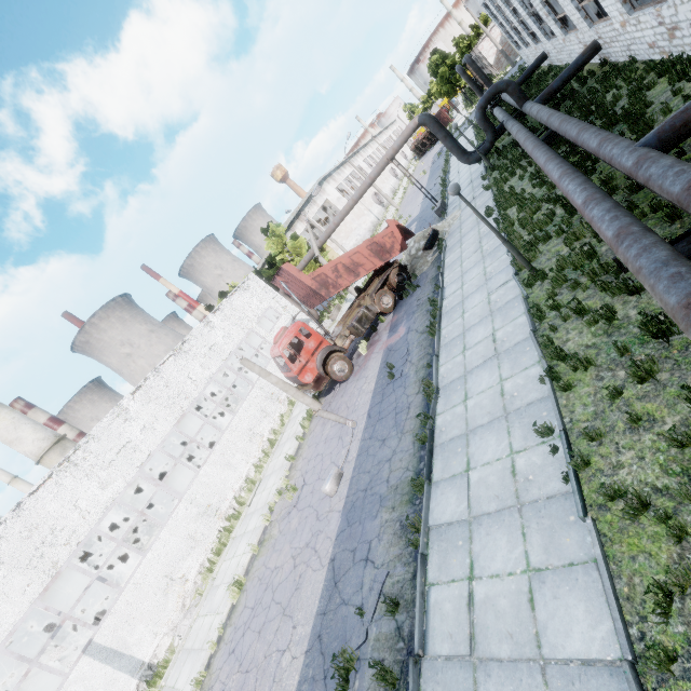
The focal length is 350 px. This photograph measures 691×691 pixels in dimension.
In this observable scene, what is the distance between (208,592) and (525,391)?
14.7 meters

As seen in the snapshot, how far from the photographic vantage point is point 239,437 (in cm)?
2036

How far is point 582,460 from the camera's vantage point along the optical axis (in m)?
5.23

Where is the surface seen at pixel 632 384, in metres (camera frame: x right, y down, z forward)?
(4.57, 0.63, 5.51)

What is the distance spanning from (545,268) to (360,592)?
928 centimetres

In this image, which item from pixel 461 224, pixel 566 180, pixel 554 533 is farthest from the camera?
pixel 461 224

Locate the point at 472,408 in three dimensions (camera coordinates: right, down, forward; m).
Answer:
(3.02, 1.51, 8.23)

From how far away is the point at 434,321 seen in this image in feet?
41.9

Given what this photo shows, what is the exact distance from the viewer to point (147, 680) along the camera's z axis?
42.4 ft

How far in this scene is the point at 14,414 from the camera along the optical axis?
2966 centimetres

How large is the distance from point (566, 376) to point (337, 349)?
11.1 metres

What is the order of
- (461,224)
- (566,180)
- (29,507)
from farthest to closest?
(461,224) → (29,507) → (566,180)

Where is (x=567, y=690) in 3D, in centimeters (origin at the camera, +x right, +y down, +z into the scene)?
(250, 388, 389)

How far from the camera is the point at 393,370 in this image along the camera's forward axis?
1324cm

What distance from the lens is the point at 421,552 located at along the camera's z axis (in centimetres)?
657

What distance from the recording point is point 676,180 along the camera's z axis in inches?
225

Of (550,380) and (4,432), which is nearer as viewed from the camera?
(550,380)

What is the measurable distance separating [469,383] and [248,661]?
30.2 feet

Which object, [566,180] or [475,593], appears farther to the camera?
[566,180]

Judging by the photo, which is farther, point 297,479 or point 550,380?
point 297,479

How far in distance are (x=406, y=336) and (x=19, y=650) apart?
32.6 meters

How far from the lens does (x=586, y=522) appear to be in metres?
4.66

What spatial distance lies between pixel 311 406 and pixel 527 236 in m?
12.0
